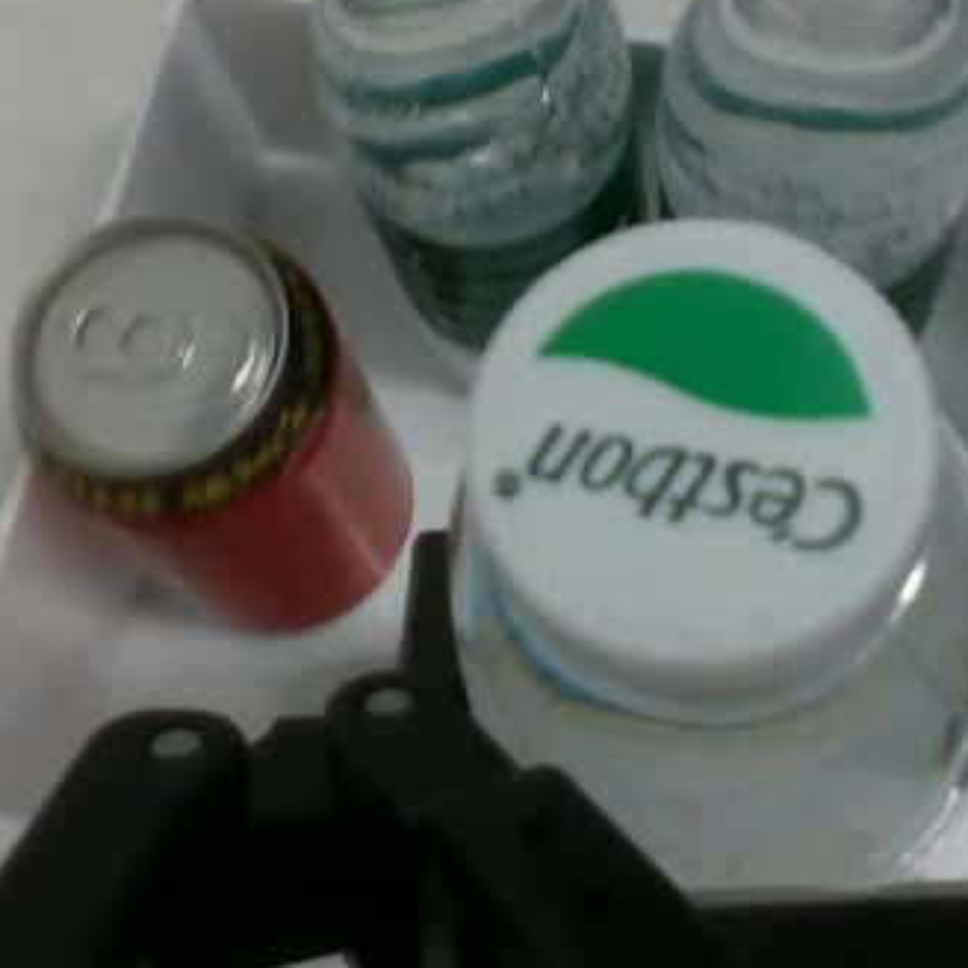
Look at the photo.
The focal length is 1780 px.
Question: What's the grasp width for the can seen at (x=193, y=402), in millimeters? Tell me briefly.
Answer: For the can seen at (x=193, y=402), the width is 59 mm.

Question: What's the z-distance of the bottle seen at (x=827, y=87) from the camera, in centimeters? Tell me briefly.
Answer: The bottle seen at (x=827, y=87) appears at a camera distance of 30 cm.

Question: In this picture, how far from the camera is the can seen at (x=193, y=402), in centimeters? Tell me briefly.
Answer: The range from the camera to the can seen at (x=193, y=402) is 33 cm.

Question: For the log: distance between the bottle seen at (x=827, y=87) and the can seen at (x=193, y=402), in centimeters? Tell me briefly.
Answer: Straight-line distance, the bottle seen at (x=827, y=87) to the can seen at (x=193, y=402): 13 cm.

